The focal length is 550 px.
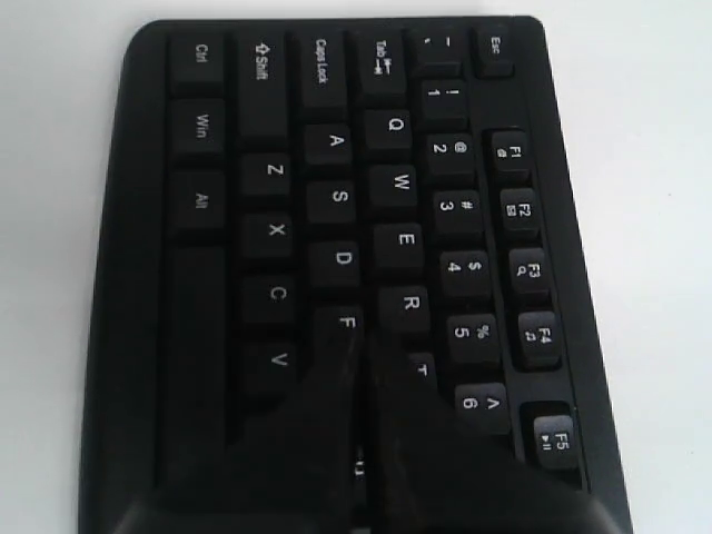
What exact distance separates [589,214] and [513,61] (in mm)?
59

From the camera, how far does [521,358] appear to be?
0.154m

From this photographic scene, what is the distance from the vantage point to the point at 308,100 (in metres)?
0.170

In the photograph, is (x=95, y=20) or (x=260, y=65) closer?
(x=260, y=65)

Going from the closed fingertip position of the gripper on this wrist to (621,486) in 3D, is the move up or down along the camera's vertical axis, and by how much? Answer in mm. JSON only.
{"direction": "down", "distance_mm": 32}

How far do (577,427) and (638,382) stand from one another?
0.143 ft

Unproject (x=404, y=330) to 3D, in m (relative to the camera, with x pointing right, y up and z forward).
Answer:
(0.014, -0.024, 0.153)

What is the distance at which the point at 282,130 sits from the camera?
6.54 inches

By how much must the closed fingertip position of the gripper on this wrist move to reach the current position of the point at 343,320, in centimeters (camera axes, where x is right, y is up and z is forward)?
(-0.5, 1.2, 3.3)

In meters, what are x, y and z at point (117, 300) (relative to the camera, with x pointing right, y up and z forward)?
(-0.067, -0.016, 0.155)

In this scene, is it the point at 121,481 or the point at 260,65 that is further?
the point at 260,65

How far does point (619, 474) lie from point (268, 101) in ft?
0.478

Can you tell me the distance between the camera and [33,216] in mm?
173

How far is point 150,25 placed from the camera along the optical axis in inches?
7.04

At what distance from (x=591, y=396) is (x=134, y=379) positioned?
0.413ft

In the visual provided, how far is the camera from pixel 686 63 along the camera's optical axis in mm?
215

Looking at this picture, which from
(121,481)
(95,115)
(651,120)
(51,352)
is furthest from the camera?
(651,120)

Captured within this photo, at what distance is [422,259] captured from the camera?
0.522 feet

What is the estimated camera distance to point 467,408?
14.9cm

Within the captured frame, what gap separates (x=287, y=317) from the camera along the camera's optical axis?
0.498 feet

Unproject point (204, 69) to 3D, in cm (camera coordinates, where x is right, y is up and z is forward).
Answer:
(-4.7, 5.4, 17.0)

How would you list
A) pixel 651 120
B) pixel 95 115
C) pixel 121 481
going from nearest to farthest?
pixel 121 481, pixel 95 115, pixel 651 120

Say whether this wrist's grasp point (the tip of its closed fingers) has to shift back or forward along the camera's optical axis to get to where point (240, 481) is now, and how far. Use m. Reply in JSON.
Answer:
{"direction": "back", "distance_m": 0.059}

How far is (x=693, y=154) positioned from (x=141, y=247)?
19.5 centimetres

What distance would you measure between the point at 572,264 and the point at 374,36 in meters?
0.095

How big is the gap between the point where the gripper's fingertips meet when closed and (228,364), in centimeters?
4.6

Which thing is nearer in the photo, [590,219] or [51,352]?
[51,352]
